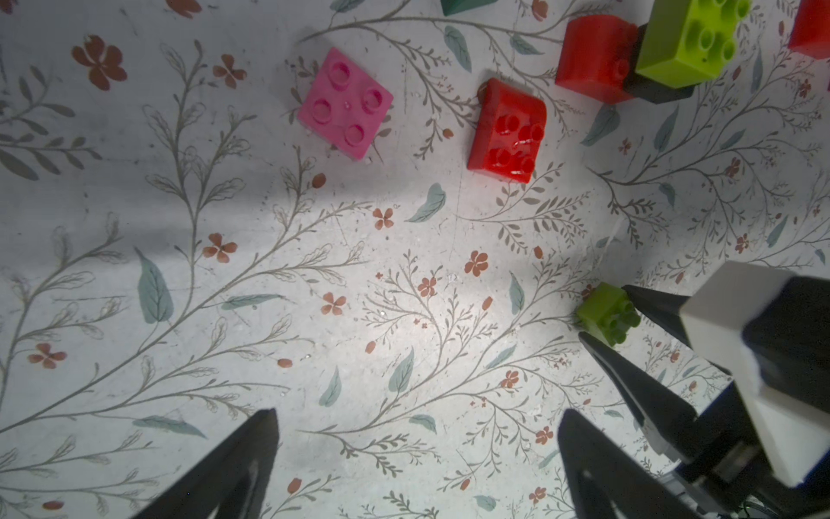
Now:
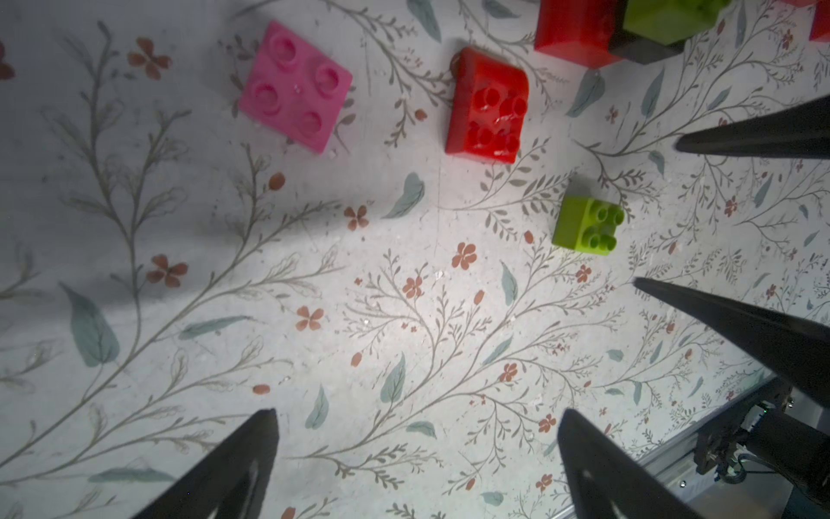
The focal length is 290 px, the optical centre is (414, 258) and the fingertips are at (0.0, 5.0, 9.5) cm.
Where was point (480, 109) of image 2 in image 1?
[501, 133]
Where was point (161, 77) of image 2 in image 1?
[236, 87]
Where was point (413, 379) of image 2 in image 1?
[419, 372]
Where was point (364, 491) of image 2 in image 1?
[364, 474]
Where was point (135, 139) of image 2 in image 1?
[210, 135]
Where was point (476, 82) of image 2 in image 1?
[500, 109]
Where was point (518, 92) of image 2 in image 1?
[537, 120]
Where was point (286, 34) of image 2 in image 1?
[343, 60]
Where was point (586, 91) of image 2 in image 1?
[601, 123]
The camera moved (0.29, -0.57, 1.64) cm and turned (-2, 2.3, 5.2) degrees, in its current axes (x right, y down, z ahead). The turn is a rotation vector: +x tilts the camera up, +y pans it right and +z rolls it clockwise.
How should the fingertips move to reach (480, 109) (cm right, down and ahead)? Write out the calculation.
In image 1: (501, 133)
Lens distortion: small
With the camera's turn undone = (501, 133) rotated by (2, -2.3, -5.2) degrees = (478, 115)
Disparity in y = 115 - 109 = 6 px, too small to triangulate
Estimated depth ≈ 13.4 cm
Right of the camera ≈ 3.0 cm
Down from the camera ≈ -6.5 cm
From the fingertips = (right, down, depth) - fingertips = (3.0, -6.5, 13.4) - (0.0, 5.0, 9.5) = (3.0, -11.5, 3.9) cm
Between the fingers? no
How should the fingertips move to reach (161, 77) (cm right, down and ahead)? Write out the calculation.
In image 1: (236, 87)
Lens distortion: small
With the camera's turn undone = (236, 87) rotated by (2, -2.3, -5.2) degrees = (199, 86)
Disparity in x = 199 - 161 = 38 px
Pixels from centre = 199 - 414 = -215 px
Depth = (focal length * move right - pixels from centre * move ahead) / disparity = (290 * 0.29 - (-215) * 1.64) / 38 = (84.1 - (-352.6)) / 38 = 436.7 / 38 = 11.5 cm
Right of the camera ≈ -10.1 cm
Down from the camera ≈ -6.8 cm
From the fingertips = (right, down, depth) - fingertips = (-10.1, -6.8, 11.5) - (0.0, 5.0, 9.5) = (-10.1, -11.8, 2.0) cm
Between the fingers? no
